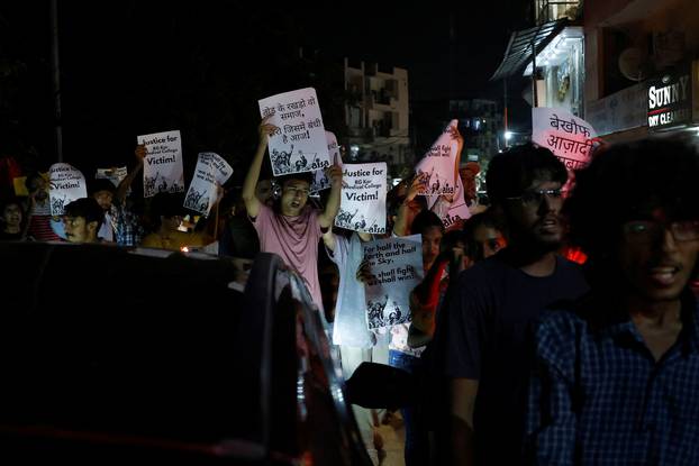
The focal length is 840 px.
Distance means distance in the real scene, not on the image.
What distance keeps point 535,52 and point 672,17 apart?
25.5ft

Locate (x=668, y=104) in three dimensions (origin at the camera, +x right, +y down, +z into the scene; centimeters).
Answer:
(614, -247, 1614)

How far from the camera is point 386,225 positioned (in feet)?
28.9

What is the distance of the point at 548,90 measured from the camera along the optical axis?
29688 mm

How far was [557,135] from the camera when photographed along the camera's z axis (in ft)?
22.9

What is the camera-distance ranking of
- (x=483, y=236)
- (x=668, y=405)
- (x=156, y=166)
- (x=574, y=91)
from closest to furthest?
(x=668, y=405) → (x=483, y=236) → (x=156, y=166) → (x=574, y=91)

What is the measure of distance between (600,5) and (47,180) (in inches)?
615

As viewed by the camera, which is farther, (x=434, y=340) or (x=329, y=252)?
(x=329, y=252)

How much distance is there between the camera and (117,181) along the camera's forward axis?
1501cm

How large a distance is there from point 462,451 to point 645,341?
86 cm

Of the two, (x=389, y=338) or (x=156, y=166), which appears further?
(x=156, y=166)

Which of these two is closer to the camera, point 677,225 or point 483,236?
point 677,225

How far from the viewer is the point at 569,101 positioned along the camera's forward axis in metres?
26.5

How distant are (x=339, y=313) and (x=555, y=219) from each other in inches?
159

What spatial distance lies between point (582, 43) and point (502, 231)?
21.1m

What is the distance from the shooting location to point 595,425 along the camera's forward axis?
2182 mm

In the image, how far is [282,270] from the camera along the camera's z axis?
2828 mm

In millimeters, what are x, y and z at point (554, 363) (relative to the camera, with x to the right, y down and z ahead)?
(539, 343, 2201)

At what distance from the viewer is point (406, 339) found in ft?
21.0

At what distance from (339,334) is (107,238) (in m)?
4.16

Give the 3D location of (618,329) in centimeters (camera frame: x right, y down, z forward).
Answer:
(71, 26, 221)

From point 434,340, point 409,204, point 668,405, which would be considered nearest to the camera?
point 668,405

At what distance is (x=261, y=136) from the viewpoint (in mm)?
7555
